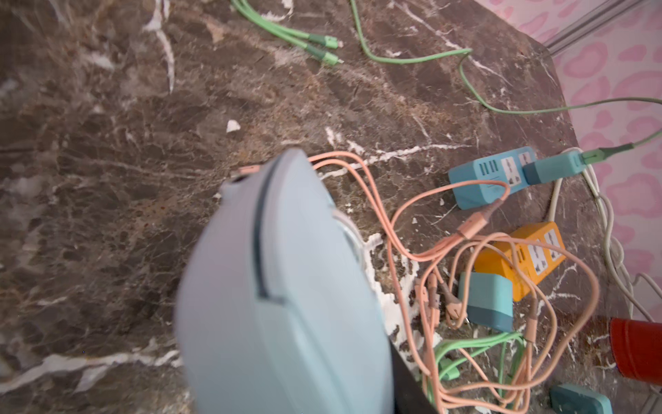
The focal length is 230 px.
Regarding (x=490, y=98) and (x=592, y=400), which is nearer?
(x=592, y=400)

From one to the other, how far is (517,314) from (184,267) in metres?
0.373

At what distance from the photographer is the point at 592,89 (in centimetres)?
55.0

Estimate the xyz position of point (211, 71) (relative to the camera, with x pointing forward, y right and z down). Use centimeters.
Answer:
(17.6, -8.5, -9.5)

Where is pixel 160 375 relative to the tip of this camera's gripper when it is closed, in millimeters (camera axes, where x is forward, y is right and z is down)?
(33, -91, 38)

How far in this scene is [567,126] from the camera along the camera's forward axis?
0.514 metres

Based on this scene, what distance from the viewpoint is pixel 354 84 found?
24.1 centimetres

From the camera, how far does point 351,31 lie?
25.5 centimetres

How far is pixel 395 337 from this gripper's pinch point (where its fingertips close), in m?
0.139

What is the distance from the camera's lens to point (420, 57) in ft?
1.005

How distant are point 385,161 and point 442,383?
205mm

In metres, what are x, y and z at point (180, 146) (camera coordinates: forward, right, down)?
(0.156, -0.096, -0.038)

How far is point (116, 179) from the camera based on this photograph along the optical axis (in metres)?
0.137

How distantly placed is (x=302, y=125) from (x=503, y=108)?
1.242ft

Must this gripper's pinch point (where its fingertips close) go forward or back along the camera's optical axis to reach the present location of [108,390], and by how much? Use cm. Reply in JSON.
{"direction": "forward", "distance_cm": 2.3}

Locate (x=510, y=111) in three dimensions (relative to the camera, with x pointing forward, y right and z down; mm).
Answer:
(389, 314, -148)

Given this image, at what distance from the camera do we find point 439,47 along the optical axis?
333 millimetres

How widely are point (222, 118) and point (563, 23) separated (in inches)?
31.79

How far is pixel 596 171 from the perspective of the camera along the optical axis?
0.546 metres

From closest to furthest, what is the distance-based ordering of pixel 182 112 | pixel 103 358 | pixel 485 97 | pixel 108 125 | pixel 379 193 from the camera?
1. pixel 103 358
2. pixel 108 125
3. pixel 182 112
4. pixel 379 193
5. pixel 485 97

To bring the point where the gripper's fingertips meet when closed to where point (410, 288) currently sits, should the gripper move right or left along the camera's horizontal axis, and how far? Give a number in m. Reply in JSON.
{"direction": "right", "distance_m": 0.084}

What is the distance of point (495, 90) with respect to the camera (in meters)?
0.388

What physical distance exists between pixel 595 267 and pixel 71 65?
744 millimetres

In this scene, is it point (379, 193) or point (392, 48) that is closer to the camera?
point (379, 193)

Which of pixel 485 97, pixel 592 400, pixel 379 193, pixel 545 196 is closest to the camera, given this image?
pixel 379 193

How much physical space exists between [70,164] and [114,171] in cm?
1.9

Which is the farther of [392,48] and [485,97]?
[485,97]
